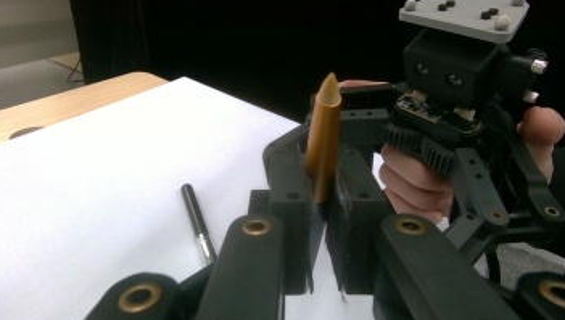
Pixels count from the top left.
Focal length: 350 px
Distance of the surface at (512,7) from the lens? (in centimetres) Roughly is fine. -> approx. 16 cm
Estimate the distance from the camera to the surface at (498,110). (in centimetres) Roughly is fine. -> approx. 19 cm
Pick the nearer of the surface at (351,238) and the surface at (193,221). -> the surface at (351,238)
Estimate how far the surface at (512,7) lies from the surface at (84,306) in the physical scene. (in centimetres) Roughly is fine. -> approx. 31 cm
